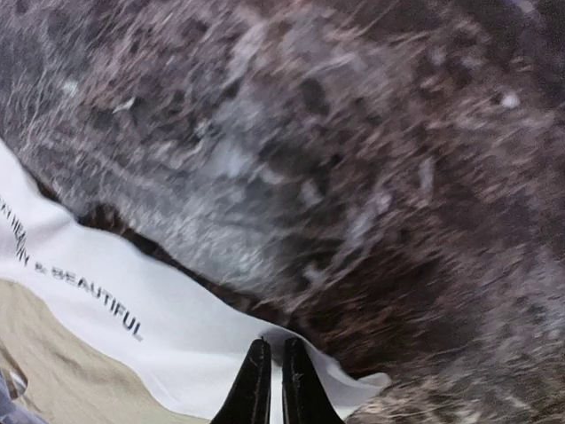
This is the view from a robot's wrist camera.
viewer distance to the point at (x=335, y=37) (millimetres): 66
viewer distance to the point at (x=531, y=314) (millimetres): 73
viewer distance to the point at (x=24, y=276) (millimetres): 117
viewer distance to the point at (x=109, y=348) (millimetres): 115
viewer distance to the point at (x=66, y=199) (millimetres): 99
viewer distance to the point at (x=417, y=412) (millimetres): 93
